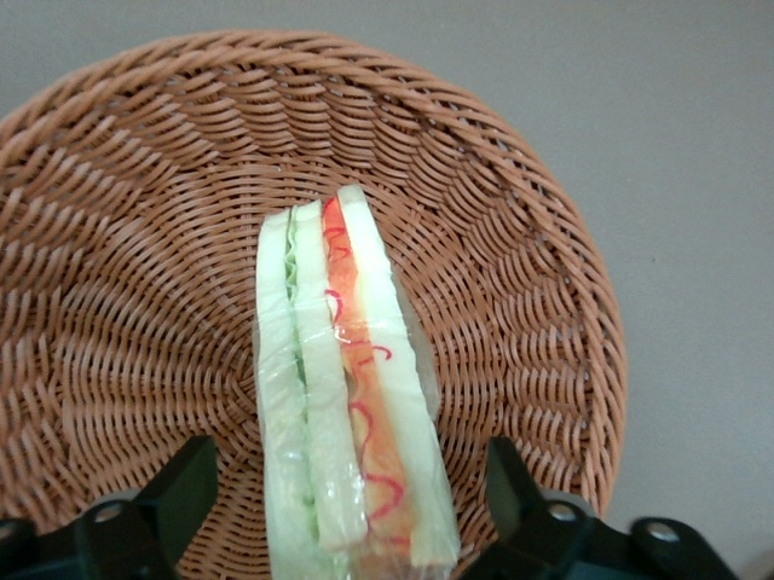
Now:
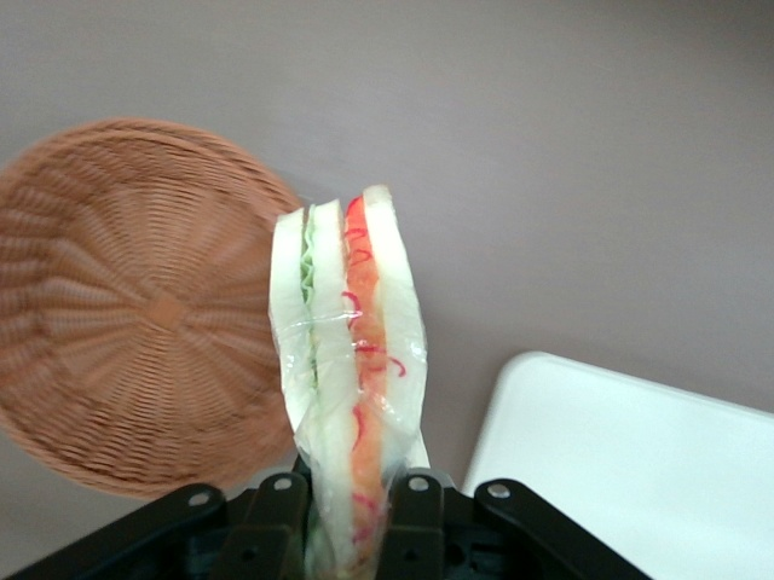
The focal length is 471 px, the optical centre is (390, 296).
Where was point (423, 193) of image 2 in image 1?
[716, 285]
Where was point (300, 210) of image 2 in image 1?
moved
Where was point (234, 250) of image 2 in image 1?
[422, 309]
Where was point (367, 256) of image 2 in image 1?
moved
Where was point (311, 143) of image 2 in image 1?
[573, 168]
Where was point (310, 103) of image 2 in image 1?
[586, 108]
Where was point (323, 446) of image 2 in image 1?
moved
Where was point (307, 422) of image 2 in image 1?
moved
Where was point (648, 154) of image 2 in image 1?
out of view
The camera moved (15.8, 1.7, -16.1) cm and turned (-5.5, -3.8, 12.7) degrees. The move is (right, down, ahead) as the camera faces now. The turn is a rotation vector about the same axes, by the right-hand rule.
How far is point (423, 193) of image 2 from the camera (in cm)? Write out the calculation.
Match in image 1: (716, 285)
Lens distortion: small
Corrected for the turn = (716, 285) rotated by (5.5, 3.8, -12.7) degrees = (753, 158)
Parallax in x = 753 - 423 = 330 px
Pixels from centre = 753 - 390 = 363 px
Depth = (focal length × move right - pixels from centre × move ahead) / parallax = (471 × 15.8 - 363 × (-16.1)) / 330 = (7441.8 - (-5844.3)) / 330 = 13286.1 / 330 = 40.3 cm
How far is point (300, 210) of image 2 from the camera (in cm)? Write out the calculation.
Match in image 1: it moved, so can't triangulate
Depth by eye ≈ 18.7 cm
